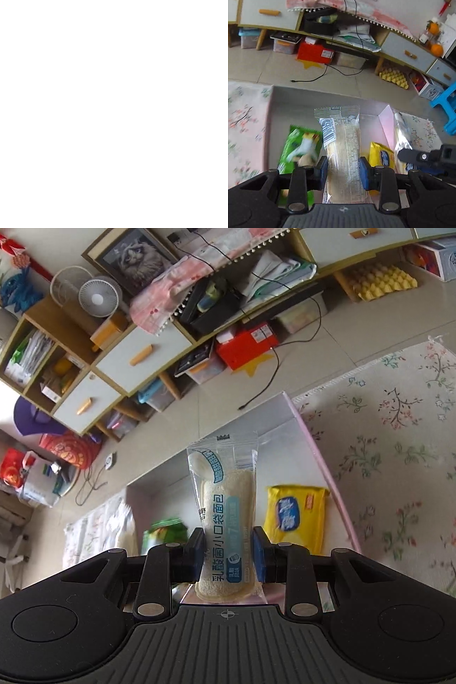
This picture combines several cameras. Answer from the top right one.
Query: When you look at this picture and think about how far things are from the camera, which would you say is nearer, the yellow snack bag near (382, 155) or the green snack bag near (300, 147)? Answer in a sentence.
Result: The nearer one is the green snack bag.
Query: When you look at this picture and think about how far things are from the camera, which would you say is nearer, pixel (259, 11) or pixel (449, 35)? Answer in a sentence.
Result: The nearer one is pixel (259, 11).
Query: When you look at this picture and think about how far things are from the camera, which would you say is nearer, the red box near (315, 52) or pixel (228, 168)? Answer in a sentence.
Result: The nearer one is pixel (228, 168).
Query: When you look at this picture and think about how far things are from the camera, which would you say is nearer, pixel (453, 66) or the long low cabinet near (268, 14)? Answer in a sentence.
Result: The nearer one is the long low cabinet near (268, 14).
Query: When you look at this picture and think about how far things are from the camera, which would you say is nearer, pixel (283, 83) or pixel (363, 144)? Answer in a sentence.
Result: The nearer one is pixel (363, 144).
Query: How far away does pixel (406, 138) sit from the point where this was shot? Tell me briefly.
Result: About 18 centimetres.
Query: In three-dimensional space, how far apart are the yellow snack bag near (382, 155) and the long low cabinet near (268, 14)? Tell me briefly.
Result: Approximately 89 centimetres.
Query: How distant is the green snack bag near (300, 147) from the red box near (315, 52)? Tell me briefly.
Result: Around 85 centimetres.
